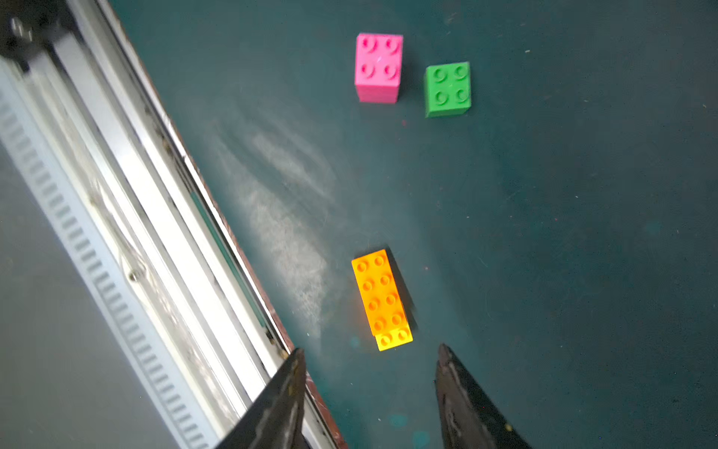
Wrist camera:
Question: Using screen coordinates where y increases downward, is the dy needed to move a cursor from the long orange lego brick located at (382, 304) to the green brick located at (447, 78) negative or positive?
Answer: negative

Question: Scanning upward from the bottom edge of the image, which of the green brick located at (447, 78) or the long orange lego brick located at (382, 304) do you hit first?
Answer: the long orange lego brick

